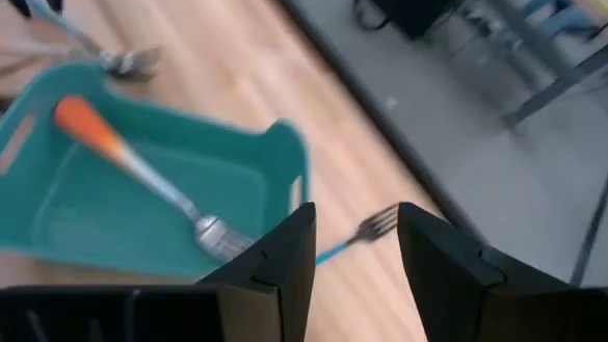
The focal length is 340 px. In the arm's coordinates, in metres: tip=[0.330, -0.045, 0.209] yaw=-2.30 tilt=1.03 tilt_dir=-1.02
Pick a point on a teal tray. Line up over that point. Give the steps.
Teal tray: at (81, 217)
Where the gripper would land: (228, 317)
Error right in the image ≈ -0.126 m
Error up in the image ≈ 0.062 m
Image right, in the arm's axes = (cos(yaw), sin(yaw)) = (cos(-2.30), sin(-2.30)) = (-0.666, -0.746)
Image up, in the arm's axes = (-sin(yaw), cos(yaw)) = (0.746, -0.666)
Move = error right × image right + error up × image up = -0.126 × (-0.666, -0.746) + 0.062 × (0.746, -0.666) = (0.130, 0.053) m
Target = tip + move = (0.330, -0.045) + (0.130, 0.053) = (0.460, 0.008) m
Distance to move = √(0.130² + 0.053²) = 0.140 m
Lined up before the move (within 0.02 m)? 0.140 ≥ 0.02, so no
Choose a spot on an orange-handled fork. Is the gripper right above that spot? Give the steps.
Orange-handled fork: at (79, 120)
Where the gripper would land: (228, 317)
Error right in the image ≈ -0.145 m
Error up in the image ≈ 0.121 m
Image right, in the arm's axes = (cos(yaw), sin(yaw)) = (cos(-2.30), sin(-2.30)) = (-0.666, -0.746)
Image up, in the arm's axes = (-sin(yaw), cos(yaw)) = (0.746, -0.666)
Move = error right × image right + error up × image up = -0.145 × (-0.666, -0.746) + 0.121 × (0.746, -0.666) = (0.187, 0.028) m
Target = tip + move = (0.330, -0.045) + (0.187, 0.028) = (0.517, -0.017) m
Distance to move = √(0.187² + 0.028²) = 0.189 m
Lined up (within 0.02 m)? 0.189 ≥ 0.02, so no
